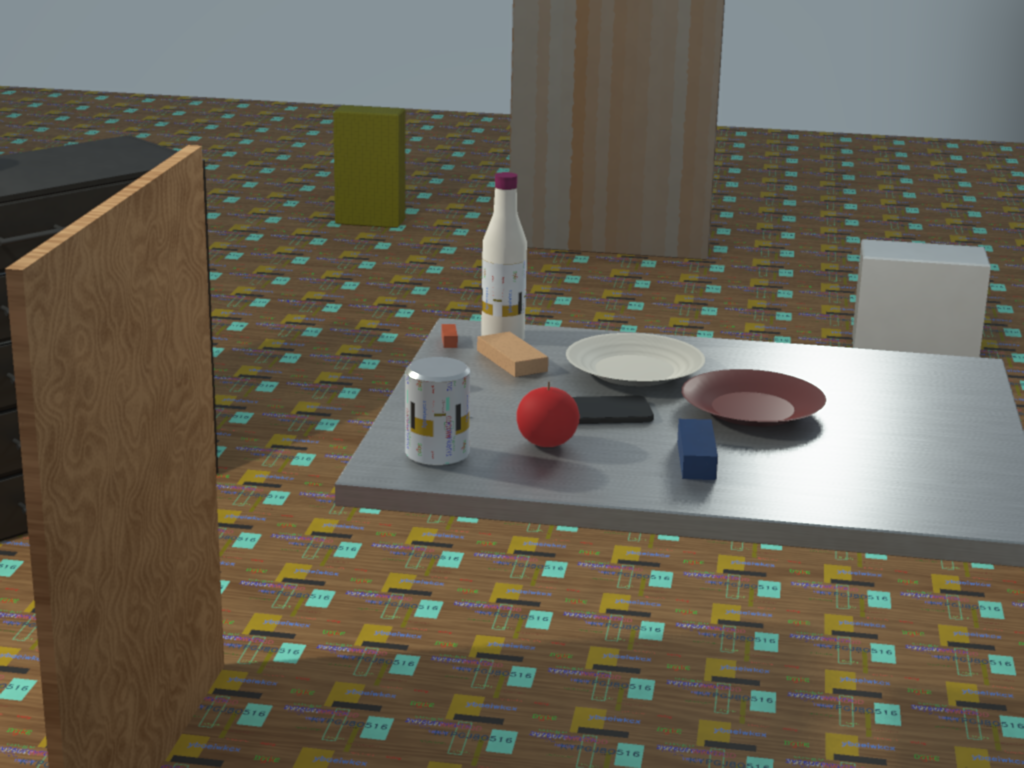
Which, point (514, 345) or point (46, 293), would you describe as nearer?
point (46, 293)

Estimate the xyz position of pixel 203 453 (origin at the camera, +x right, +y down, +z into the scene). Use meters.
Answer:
(-0.458, 0.103, 2.588)

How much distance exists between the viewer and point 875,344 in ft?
13.696

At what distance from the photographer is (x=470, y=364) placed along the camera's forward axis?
231.9 centimetres

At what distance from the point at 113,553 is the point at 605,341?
70.8cm

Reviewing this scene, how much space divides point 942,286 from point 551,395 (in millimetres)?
2290

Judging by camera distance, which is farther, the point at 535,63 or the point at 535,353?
the point at 535,63

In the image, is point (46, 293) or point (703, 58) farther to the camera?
point (703, 58)

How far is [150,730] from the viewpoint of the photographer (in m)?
2.449

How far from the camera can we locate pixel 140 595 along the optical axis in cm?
236.6

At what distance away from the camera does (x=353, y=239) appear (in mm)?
5028

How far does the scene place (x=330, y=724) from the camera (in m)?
2.622

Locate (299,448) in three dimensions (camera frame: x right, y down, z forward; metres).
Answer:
(-0.439, 0.133, 3.598)

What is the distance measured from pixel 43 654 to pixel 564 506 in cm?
66.9

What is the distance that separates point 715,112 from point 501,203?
2532 millimetres

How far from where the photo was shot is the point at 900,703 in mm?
2713

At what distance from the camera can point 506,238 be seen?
234.6 cm
